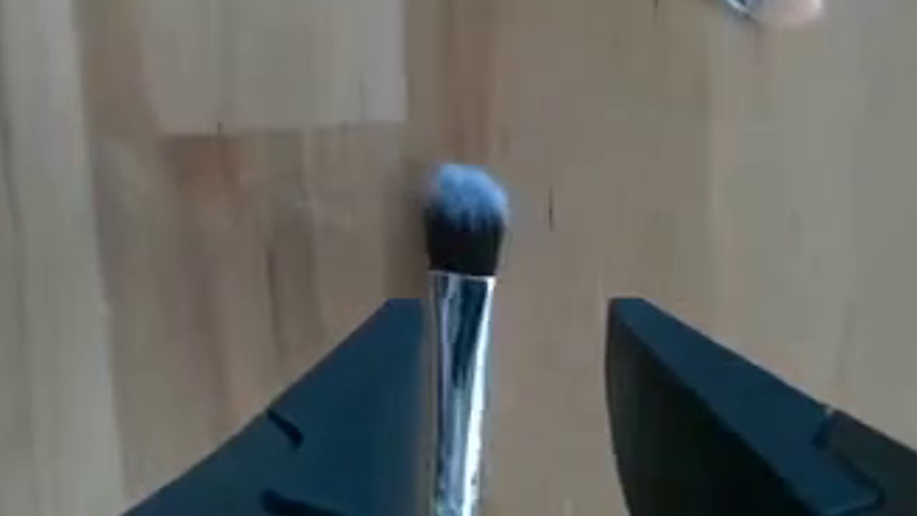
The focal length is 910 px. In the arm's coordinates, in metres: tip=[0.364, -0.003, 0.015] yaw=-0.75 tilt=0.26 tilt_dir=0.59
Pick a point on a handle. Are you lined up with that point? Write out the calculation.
Handle: pixel (450, 428)
Spot straight below the gripper: (509, 295)
Error right in the image ~ -0.008 m
Error up in the image ~ -0.019 m
Image right, in the arm's axes = (cos(yaw), sin(yaw)) = (cos(-0.75), sin(-0.75)) = (0.732, -0.682)
Image up, in the arm's axes = (-sin(yaw), cos(yaw)) = (0.682, 0.732)
Move = error right * image right + error up * image up = -0.008 * (0.732, -0.682) + (-0.019) * (0.682, 0.732) = (-0.019, -0.008) m
Goal = tip + move = (0.364, -0.003) + (-0.019, -0.008) = (0.345, -0.011) m
Length of the move = sqrt((-0.019)**2 + (-0.008)**2) = 0.021 m
Lined up (within 0.02 m)? 0.021 >= 0.02, so no
